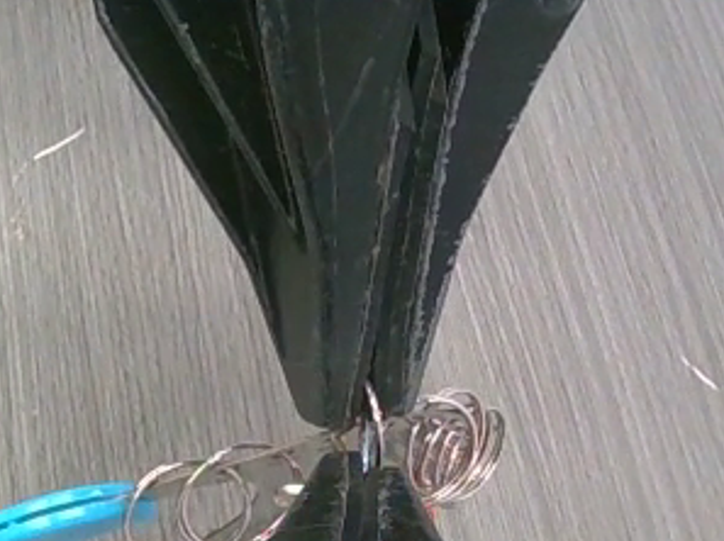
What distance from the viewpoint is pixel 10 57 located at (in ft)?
1.233

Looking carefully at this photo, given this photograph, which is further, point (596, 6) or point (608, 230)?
point (596, 6)

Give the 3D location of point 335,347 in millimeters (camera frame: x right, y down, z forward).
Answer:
(-4, 11, 138)

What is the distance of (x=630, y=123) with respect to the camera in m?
0.490

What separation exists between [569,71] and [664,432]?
0.622 feet

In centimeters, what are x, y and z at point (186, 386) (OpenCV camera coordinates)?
(-6.3, 4.2, 34.0)

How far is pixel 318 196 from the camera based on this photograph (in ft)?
0.385

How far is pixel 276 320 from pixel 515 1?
6.8 cm

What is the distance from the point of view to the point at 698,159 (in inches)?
19.57

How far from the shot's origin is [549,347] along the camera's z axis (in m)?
0.408

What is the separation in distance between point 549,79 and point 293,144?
391mm

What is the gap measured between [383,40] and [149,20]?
0.057 m

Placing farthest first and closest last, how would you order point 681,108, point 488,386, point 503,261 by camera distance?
point 681,108 → point 503,261 → point 488,386

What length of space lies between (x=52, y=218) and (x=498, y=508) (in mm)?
199

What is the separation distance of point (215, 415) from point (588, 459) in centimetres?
15.7

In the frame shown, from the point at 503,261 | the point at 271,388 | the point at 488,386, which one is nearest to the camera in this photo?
the point at 271,388

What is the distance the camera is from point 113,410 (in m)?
0.327

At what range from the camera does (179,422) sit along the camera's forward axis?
33.3cm

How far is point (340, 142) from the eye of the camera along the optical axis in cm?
11.2

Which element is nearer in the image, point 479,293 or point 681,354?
point 479,293

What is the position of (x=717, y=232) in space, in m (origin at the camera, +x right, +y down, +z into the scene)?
(0.178, -0.018, 0.478)

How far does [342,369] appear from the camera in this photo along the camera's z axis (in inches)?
5.56
